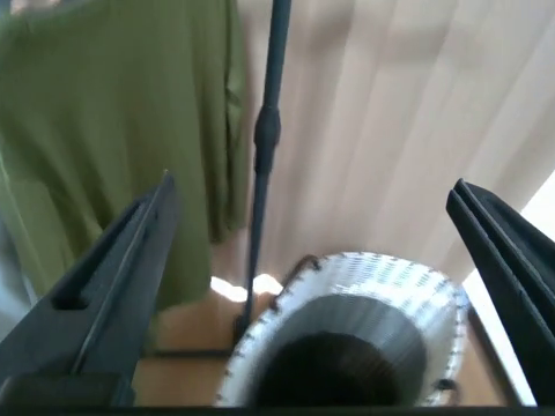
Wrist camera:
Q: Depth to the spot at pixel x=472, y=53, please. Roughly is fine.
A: 75 centimetres
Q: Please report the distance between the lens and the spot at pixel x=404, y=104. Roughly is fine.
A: 82 centimetres
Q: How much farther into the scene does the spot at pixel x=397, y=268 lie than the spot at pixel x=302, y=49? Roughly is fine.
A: 15 centimetres
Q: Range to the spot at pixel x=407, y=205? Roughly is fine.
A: 108 centimetres
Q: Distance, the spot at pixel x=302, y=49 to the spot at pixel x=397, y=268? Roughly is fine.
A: 51 centimetres
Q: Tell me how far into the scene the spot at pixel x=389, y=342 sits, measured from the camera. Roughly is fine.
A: 96 centimetres
